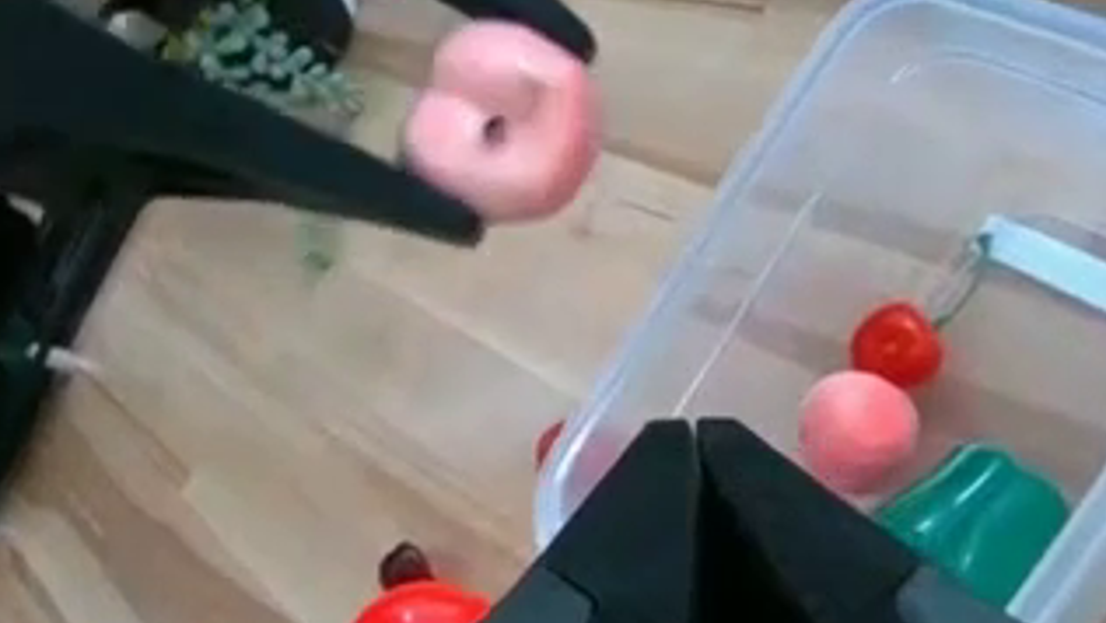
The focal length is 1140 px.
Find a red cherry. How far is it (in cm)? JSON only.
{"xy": [897, 351], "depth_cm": 31.4}
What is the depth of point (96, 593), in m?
0.555
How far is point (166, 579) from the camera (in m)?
0.525
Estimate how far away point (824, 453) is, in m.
0.311
